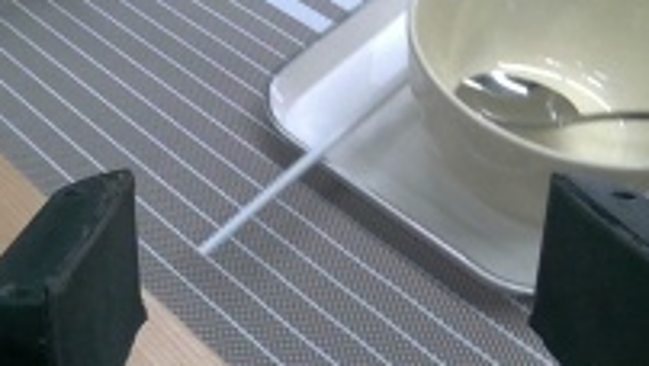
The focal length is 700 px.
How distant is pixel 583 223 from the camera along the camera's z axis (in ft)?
0.297

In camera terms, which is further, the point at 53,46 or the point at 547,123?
the point at 53,46

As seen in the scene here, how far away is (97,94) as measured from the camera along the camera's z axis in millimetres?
316

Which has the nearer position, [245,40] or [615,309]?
[615,309]

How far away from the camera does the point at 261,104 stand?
0.317 meters

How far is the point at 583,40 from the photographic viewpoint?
30.2cm

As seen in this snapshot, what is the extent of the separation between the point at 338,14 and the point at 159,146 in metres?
0.120

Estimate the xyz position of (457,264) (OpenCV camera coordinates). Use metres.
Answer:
(0.050, 0.031, 0.268)

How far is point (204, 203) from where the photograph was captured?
0.931 ft

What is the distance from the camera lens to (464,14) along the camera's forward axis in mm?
295

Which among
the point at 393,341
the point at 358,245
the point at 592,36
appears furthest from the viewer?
the point at 592,36

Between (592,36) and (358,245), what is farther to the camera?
(592,36)

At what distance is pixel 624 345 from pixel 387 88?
0.223m

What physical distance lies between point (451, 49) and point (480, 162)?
0.069 metres

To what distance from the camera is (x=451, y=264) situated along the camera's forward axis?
273 mm

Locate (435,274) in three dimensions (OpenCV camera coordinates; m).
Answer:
(0.042, 0.035, 0.270)

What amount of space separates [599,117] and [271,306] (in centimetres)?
14.3

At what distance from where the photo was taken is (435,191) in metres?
0.290

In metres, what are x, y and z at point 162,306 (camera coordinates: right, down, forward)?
(-0.060, 0.046, 0.255)

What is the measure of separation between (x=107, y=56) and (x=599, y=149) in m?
0.223

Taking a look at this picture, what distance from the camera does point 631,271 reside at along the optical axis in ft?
0.265

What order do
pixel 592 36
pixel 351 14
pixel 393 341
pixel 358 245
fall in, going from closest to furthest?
pixel 393 341 < pixel 358 245 < pixel 592 36 < pixel 351 14

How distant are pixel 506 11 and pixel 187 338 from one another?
7.39 inches
